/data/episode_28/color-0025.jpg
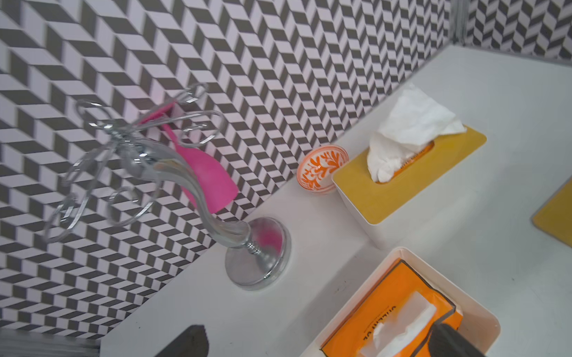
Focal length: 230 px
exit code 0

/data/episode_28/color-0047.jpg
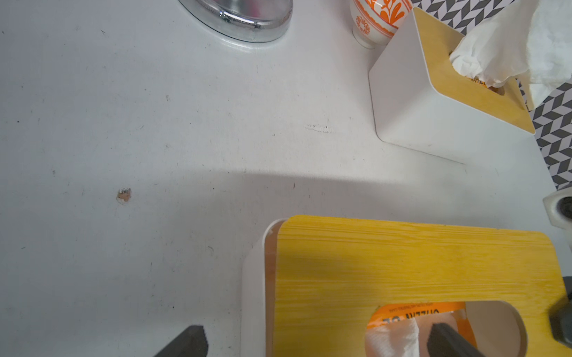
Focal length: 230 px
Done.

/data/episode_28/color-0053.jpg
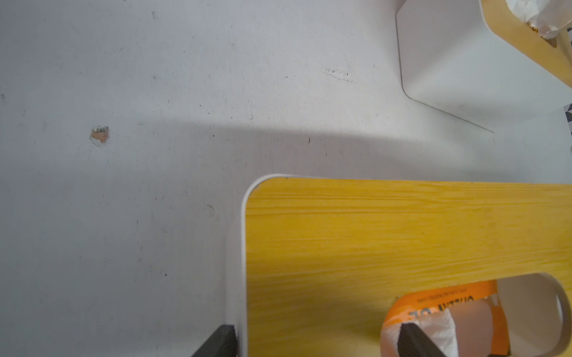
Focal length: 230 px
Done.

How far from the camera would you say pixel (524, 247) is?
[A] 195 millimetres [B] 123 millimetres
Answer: B
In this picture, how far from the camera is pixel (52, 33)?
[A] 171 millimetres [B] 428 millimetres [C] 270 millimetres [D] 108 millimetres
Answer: A
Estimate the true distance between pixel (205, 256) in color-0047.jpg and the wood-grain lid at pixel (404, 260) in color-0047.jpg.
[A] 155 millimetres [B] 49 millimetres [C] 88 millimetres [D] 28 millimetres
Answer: A
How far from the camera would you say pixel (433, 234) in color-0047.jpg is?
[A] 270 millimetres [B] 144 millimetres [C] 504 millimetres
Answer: B
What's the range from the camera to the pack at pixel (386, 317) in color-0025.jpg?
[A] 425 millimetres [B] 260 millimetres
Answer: B
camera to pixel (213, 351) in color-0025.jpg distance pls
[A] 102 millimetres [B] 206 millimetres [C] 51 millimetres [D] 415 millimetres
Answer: D
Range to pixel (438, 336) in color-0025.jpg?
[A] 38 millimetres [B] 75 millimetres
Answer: B
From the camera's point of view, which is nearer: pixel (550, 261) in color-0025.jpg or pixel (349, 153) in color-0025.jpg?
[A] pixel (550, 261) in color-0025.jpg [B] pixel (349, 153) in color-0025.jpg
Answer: A
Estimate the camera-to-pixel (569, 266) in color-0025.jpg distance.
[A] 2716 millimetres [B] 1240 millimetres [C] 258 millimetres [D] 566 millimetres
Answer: C
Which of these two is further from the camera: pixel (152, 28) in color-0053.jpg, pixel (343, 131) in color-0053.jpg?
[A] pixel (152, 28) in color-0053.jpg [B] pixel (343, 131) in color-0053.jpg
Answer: B
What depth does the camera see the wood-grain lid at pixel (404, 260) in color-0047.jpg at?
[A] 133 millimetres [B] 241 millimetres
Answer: A
